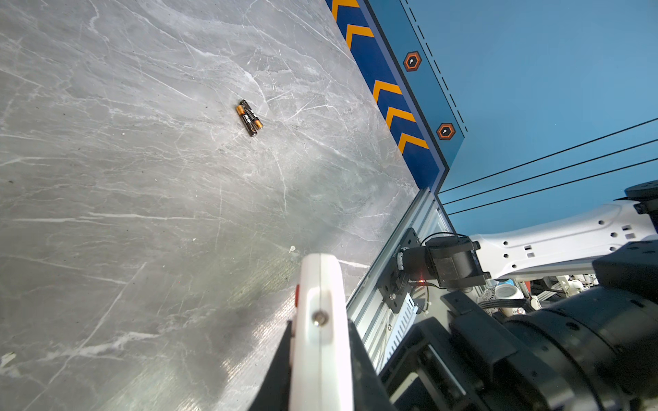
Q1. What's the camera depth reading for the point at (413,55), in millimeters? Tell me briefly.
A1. Somewhere near 606 millimeters.

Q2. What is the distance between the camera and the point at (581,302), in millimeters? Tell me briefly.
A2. Depth: 154 millimeters.

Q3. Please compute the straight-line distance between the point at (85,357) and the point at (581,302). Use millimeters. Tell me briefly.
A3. Around 363 millimeters.

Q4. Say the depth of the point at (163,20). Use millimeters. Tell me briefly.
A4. Looks like 299 millimeters.

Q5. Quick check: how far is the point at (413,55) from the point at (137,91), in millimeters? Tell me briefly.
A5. They're about 619 millimeters apart.

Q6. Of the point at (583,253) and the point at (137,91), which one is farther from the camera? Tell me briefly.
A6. I think the point at (583,253).

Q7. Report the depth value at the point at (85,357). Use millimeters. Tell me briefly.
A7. Its depth is about 180 millimeters.

